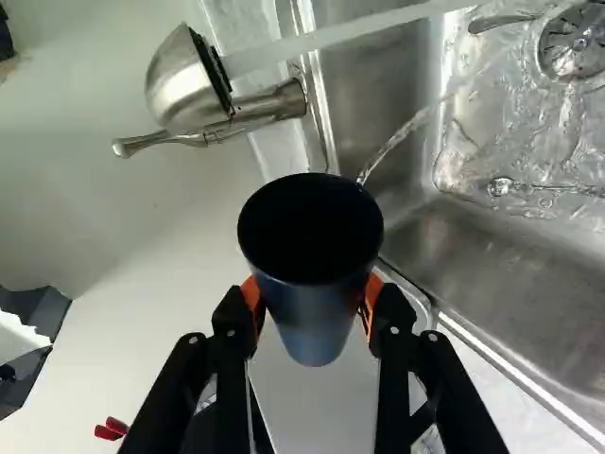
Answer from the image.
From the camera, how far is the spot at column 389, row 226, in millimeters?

451 mm.

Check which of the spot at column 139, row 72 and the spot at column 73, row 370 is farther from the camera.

The spot at column 73, row 370 is more distant.

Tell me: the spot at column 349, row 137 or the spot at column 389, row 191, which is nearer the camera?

The spot at column 349, row 137 is closer to the camera.

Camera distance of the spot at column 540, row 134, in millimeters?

The depth is 298 mm.

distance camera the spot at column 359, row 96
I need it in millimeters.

Depth: 346 mm.

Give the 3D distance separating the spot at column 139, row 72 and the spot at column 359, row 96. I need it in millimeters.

Approximately 333 mm.

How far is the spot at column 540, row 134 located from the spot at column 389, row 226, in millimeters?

~248 mm

